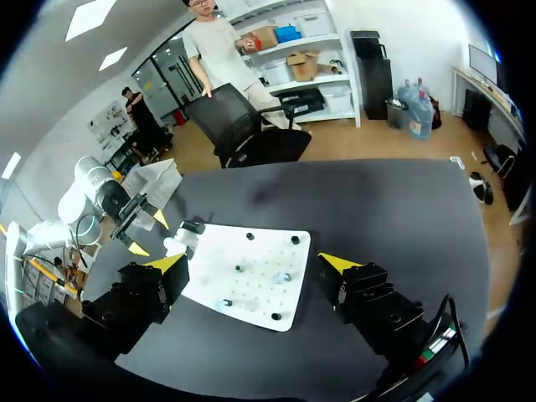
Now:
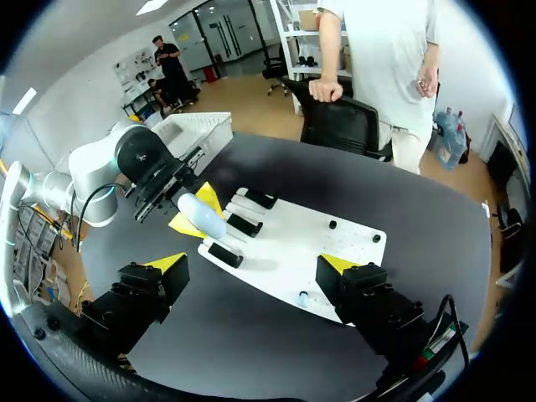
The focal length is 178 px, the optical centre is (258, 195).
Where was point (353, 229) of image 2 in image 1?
[268, 236]
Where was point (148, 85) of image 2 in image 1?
[123, 139]
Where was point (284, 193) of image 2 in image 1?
[215, 218]
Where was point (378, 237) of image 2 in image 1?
[295, 238]
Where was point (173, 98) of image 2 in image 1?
[149, 148]
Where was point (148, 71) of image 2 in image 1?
[121, 125]
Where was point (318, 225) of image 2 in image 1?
[241, 239]
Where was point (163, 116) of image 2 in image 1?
[144, 167]
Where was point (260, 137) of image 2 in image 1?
[201, 173]
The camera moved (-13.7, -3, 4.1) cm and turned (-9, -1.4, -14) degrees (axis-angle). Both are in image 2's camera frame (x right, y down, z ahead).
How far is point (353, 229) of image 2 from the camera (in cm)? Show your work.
In image 1: (268, 236)
Lens distortion: too large to triangulate
Depth ≈ 25.8 cm
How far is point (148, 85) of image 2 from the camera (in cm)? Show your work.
In image 1: (123, 139)
Lens distortion: too large to triangulate
Depth ≈ 285.9 cm
